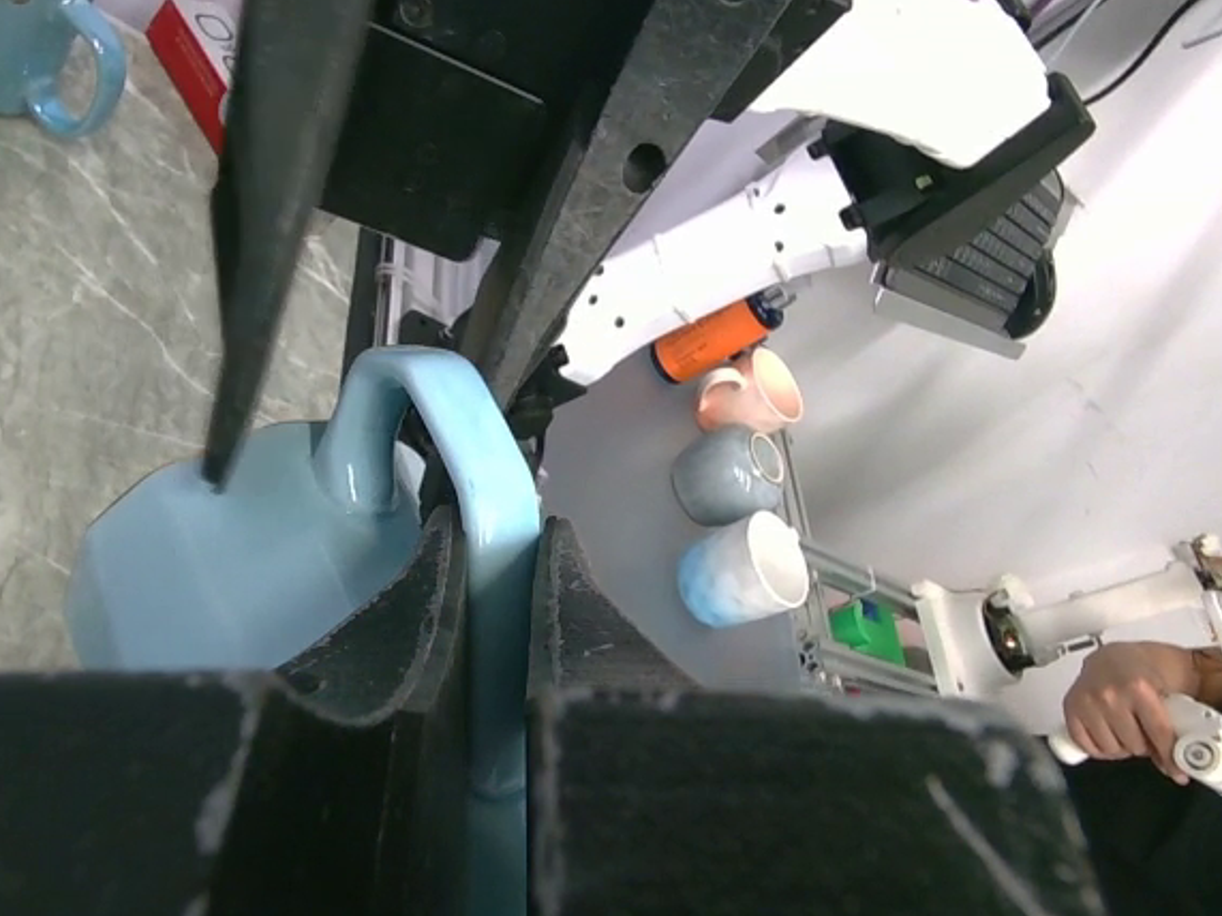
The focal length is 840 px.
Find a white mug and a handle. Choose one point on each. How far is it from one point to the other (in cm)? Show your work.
White mug: pixel (745, 572), depth ≈ 71.4 cm
Handle: pixel (50, 112), depth ≈ 50.0 cm
Difference in the image plane ≈ 56.3 cm
Depth difference = 71.4 - 50.0 = 21.4 cm
Straight-line distance = √(difference in the image plane² + depth difference²) = √(56.3² + 21.4²) = 60.2 cm
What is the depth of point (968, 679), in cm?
98.5
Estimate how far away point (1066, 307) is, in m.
1.205
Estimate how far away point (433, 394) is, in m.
0.139
